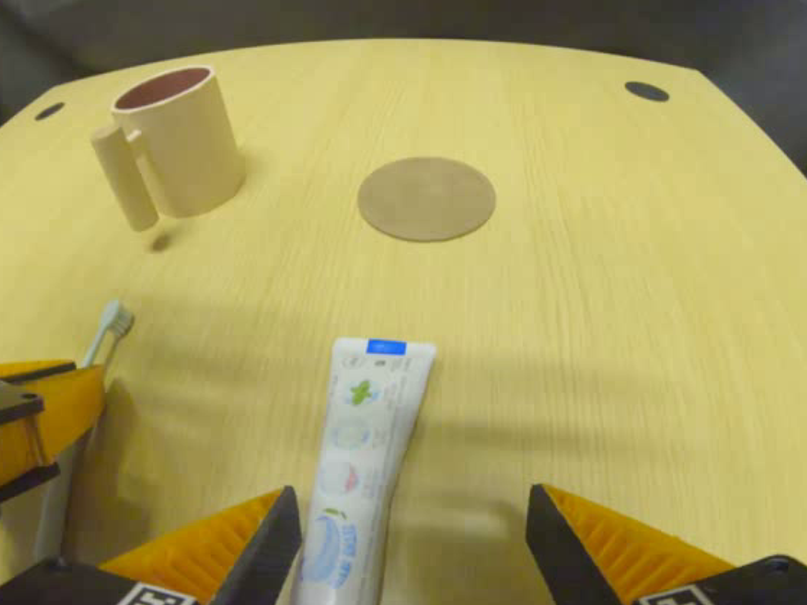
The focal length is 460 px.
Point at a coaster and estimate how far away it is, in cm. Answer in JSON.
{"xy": [428, 198], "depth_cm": 30.2}
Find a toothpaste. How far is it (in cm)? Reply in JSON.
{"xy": [358, 480], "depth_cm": 16.6}
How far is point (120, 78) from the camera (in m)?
0.526
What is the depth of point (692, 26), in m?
0.464
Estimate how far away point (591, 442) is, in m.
0.192
